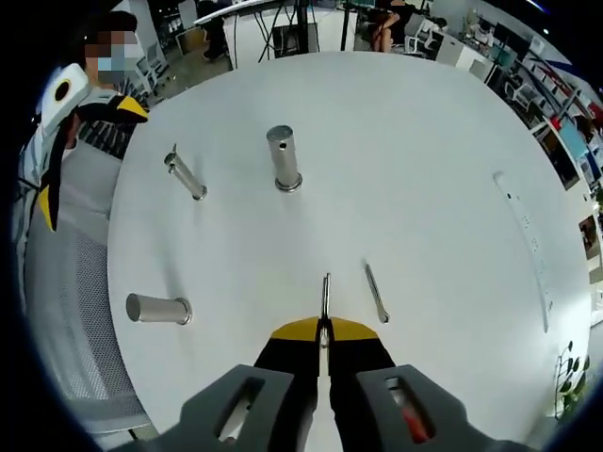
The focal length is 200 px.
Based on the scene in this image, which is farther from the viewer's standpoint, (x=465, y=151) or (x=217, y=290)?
(x=465, y=151)

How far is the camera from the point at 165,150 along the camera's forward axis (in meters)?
0.218

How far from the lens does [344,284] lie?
6.22 inches

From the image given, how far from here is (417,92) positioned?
27.9 cm

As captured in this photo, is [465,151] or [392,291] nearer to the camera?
[392,291]

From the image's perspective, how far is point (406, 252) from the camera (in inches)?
6.63

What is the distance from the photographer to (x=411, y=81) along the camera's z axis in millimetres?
298

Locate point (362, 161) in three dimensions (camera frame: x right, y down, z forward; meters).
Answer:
(0.052, -0.075, 0.204)

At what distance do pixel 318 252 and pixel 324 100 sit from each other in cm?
22.5

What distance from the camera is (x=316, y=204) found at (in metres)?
0.184

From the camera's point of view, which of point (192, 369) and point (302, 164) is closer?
point (192, 369)

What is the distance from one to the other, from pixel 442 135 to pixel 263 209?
0.277 m

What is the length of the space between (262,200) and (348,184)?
0.279 feet

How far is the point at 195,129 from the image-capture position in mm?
230

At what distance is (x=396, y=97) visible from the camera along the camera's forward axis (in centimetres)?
26.3

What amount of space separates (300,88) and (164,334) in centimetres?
37.3

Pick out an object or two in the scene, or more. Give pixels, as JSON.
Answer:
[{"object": "cotter pin", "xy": [325, 297]}]

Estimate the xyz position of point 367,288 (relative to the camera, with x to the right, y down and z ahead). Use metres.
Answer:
(0.044, 0.048, 0.157)
